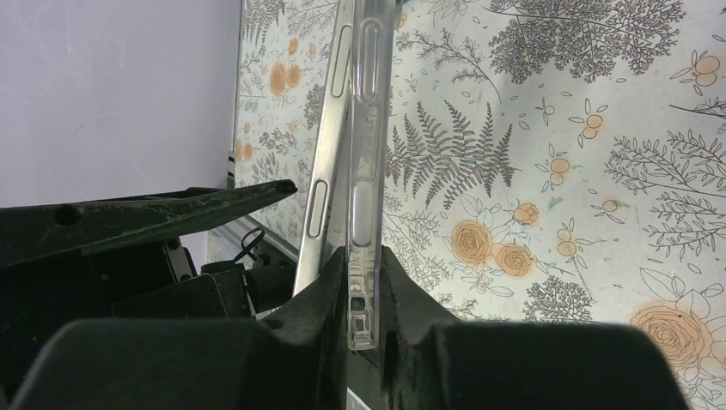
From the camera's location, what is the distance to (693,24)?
210mm

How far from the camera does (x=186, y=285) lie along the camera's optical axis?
18.7cm

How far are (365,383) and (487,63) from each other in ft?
1.227

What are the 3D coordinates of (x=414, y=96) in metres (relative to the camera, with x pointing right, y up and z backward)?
(0.050, 0.105, -0.358)

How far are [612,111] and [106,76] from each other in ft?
2.202

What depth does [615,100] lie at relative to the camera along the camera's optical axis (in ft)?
0.788

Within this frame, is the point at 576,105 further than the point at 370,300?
Yes

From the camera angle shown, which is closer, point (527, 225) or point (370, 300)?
point (370, 300)

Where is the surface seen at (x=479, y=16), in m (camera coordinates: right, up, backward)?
(0.096, 0.154, -0.303)

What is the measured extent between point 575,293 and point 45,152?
28.03 inches

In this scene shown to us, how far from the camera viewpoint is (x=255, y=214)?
616mm

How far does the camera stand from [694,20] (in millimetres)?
210

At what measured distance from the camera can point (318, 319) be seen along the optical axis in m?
0.077

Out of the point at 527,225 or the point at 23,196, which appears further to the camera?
the point at 23,196

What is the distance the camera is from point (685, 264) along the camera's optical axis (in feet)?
0.727

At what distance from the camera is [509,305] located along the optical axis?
306mm

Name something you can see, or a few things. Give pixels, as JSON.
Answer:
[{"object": "phone", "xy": [327, 153]}, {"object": "clear case", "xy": [370, 145]}]

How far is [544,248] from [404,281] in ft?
0.720
